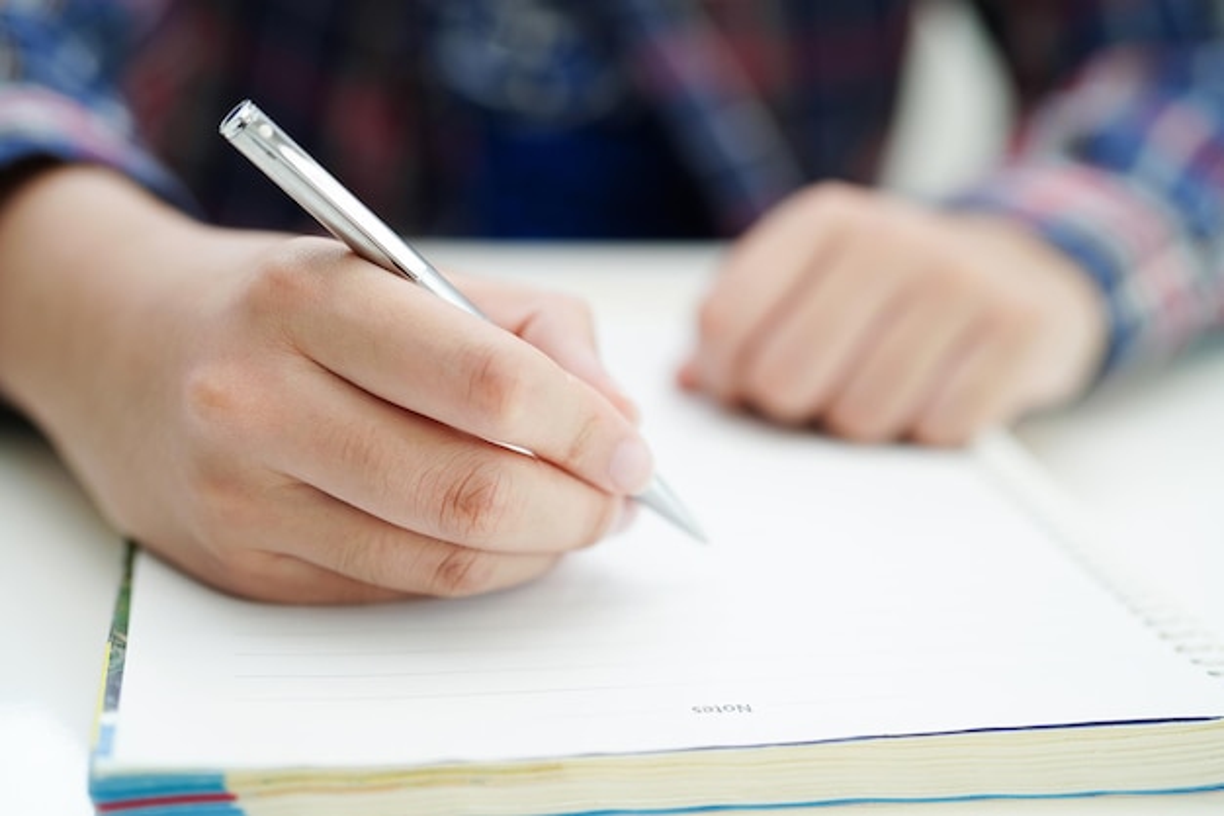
The true length of the silver pen, not its pixel size, is 12.6 cm.
The estimated depth of the silver pen from the camera is 38.2 cm.
